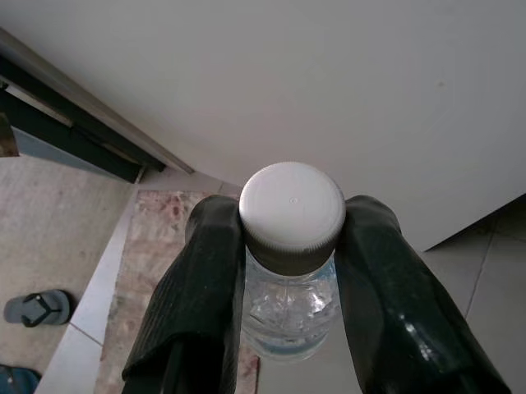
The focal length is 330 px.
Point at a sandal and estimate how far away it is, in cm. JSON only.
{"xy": [36, 307], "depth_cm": 93.2}
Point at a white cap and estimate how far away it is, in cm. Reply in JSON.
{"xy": [292, 206], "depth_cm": 8.3}
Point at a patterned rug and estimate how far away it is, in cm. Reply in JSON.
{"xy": [156, 245], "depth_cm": 88.7}
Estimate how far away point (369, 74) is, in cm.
20.9
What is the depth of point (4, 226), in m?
1.09
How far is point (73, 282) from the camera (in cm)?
95.0
